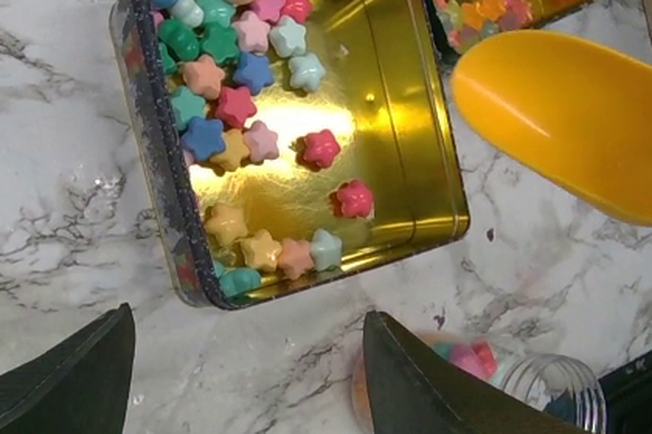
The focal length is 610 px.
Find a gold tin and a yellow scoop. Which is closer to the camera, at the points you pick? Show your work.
Gold tin: pixel (382, 104), depth ≈ 38.3 cm
Yellow scoop: pixel (637, 140), depth ≈ 25.0 cm
Depths: 25.0 < 38.3
Answer: yellow scoop
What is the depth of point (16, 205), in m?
0.292
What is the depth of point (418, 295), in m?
0.408
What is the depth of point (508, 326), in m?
0.447
